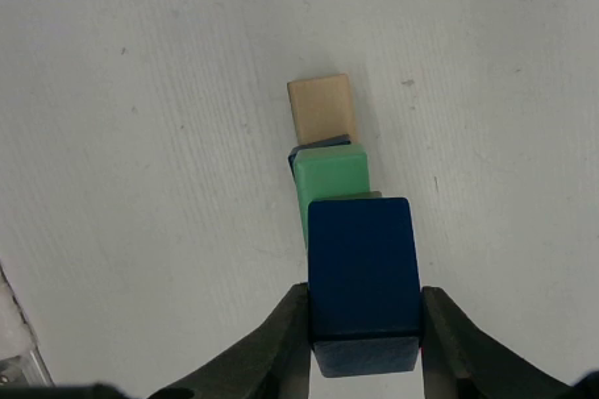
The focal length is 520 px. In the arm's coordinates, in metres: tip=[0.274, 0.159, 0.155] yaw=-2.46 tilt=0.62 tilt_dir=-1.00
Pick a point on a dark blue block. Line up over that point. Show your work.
Dark blue block: at (364, 286)
Going straight down, the gripper lands at: (371, 283)
Error right in the picture ≈ -0.003 m
Error up in the picture ≈ 0.004 m
Picture right, in the arm's axes = (cos(yaw), sin(yaw)) = (cos(-2.46), sin(-2.46)) = (-0.777, -0.630)
Picture up, in the arm's axes = (-sin(yaw), cos(yaw)) = (0.630, -0.777)
Move = error right × picture right + error up × picture up = -0.003 × (-0.777, -0.630) + 0.004 × (0.630, -0.777) = (0.005, -0.001) m
New position = tip + move = (0.274, 0.159) + (0.005, -0.001) = (0.279, 0.158) m
Length of the move = √(0.005² + (-0.001)²) = 0.005 m
Lined up before the move (within 0.02 m)? 0.005 < 0.02, so yes
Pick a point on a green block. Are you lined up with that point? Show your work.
Green block: at (327, 173)
Going straight down, the gripper lands at: (371, 283)
Error right in the picture ≈ -0.014 m
Error up in the picture ≈ 0.021 m
Picture right, in the arm's axes = (cos(yaw), sin(yaw)) = (cos(-2.46), sin(-2.46)) = (-0.777, -0.630)
Picture up, in the arm's axes = (-sin(yaw), cos(yaw)) = (0.630, -0.777)
Move = error right × picture right + error up × picture up = -0.014 × (-0.777, -0.630) + 0.021 × (0.630, -0.777) = (0.024, -0.007) m
New position = tip + move = (0.274, 0.159) + (0.024, -0.007) = (0.298, 0.152) m
Length of the move = √(0.024² + (-0.007)²) = 0.025 m
Lined up (within 0.02 m)? 0.025 ≥ 0.02, so no
